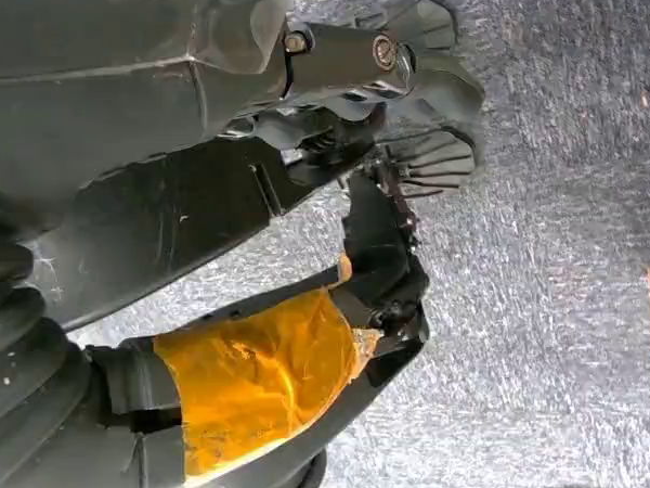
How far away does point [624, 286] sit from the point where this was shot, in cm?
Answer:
68.9 cm
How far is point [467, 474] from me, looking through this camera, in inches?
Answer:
42.3 in
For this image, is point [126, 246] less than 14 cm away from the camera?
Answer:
no
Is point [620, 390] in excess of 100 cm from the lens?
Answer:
no
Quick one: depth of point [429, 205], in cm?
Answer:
77.2 cm
